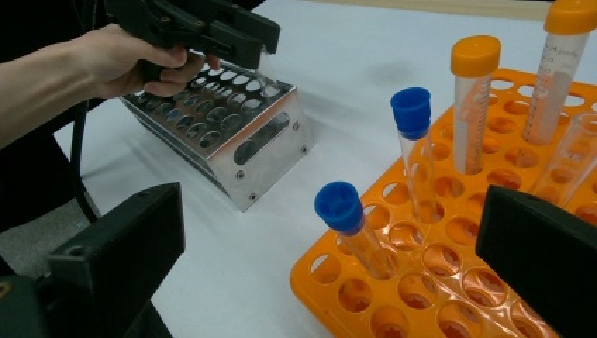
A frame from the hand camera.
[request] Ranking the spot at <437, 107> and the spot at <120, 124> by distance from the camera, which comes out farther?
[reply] The spot at <120, 124>.
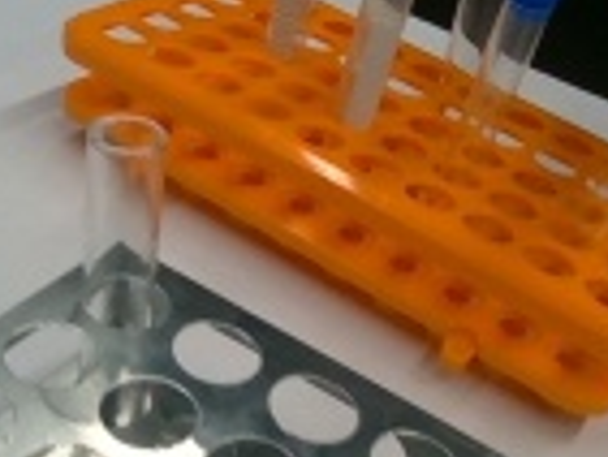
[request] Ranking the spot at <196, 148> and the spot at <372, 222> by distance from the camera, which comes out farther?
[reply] The spot at <196, 148>.
